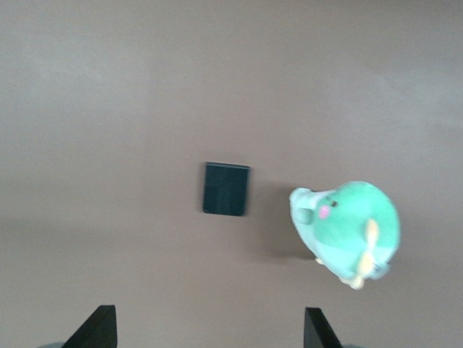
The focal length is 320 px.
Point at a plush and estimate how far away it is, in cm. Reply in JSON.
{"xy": [352, 226], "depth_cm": 37.2}
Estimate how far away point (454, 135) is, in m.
0.529
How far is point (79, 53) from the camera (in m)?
0.493
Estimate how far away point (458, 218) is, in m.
0.557
